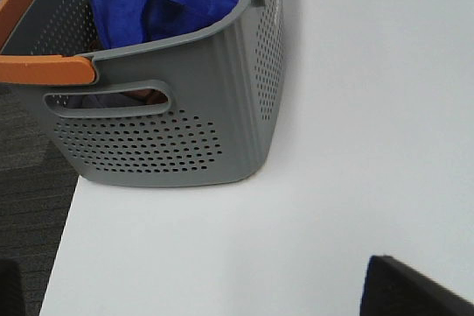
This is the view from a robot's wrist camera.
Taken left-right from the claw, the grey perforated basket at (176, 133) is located 1.1 cm left.
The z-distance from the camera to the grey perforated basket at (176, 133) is 40.6 cm.
